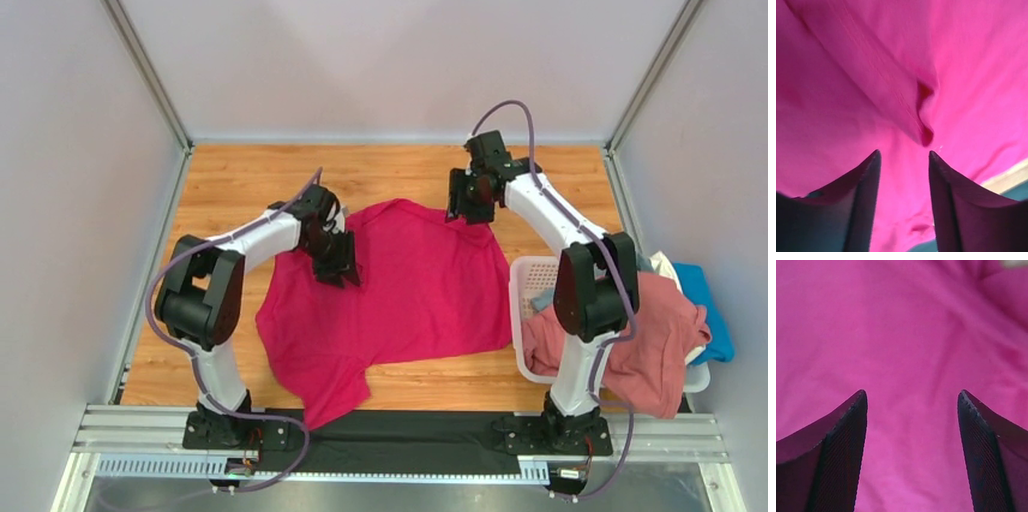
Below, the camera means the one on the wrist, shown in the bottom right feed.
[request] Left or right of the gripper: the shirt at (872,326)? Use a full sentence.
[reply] To bring the tool in line with the shirt at (872,326), nudge it left.
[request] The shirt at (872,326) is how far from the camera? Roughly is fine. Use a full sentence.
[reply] The image puts the shirt at (872,326) at a depth of 0.25 meters.
